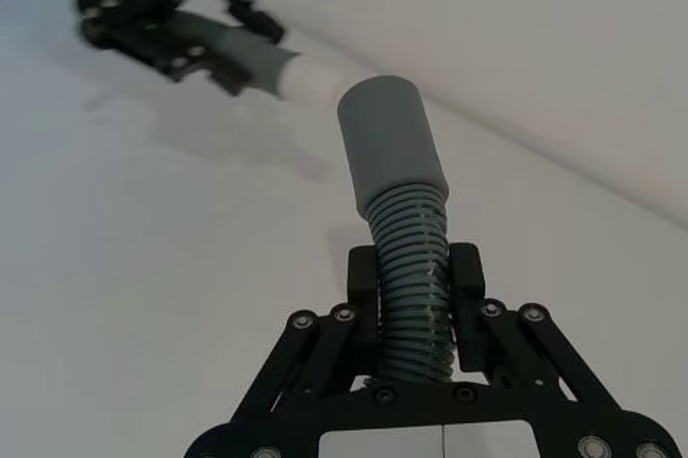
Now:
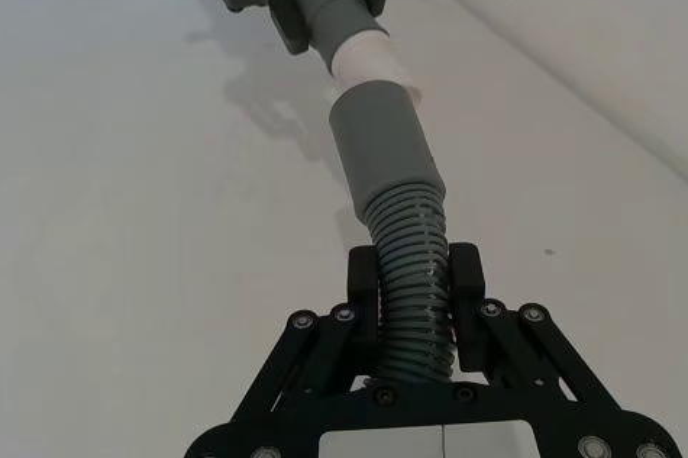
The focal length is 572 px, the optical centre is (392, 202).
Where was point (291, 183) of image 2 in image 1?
[73, 282]
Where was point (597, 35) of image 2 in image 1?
[363, 34]
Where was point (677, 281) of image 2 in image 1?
[490, 252]
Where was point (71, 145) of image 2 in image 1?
out of view
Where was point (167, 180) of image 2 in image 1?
out of view
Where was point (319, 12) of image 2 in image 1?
moved
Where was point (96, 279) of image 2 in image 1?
out of view
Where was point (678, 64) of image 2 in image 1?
[441, 44]
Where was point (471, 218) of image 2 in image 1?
[279, 256]
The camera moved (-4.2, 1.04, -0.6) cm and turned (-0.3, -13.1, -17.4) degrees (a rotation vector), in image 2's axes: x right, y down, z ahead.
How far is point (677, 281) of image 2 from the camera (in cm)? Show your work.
In image 1: (490, 252)
Lens distortion: small
Without the rotation = (490, 252) rotated by (0.3, 13.1, 17.4) degrees = (609, 302)
Parallax in x = 609 - 677 = -68 px
Pixels from centre = 609 - 392 = 217 px
Depth = (focal length × move right - pixels from centre × move ahead) / parallax = (572 × (-4.2) - 217 × (-0.6)) / (-68) = (-2402.4 - (-130.2)) / (-68) = -2272.2 / (-68) = 33.4 cm
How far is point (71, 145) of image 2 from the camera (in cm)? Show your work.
In image 1: out of view, so can't triangulate
Depth ≈ 32.5 cm
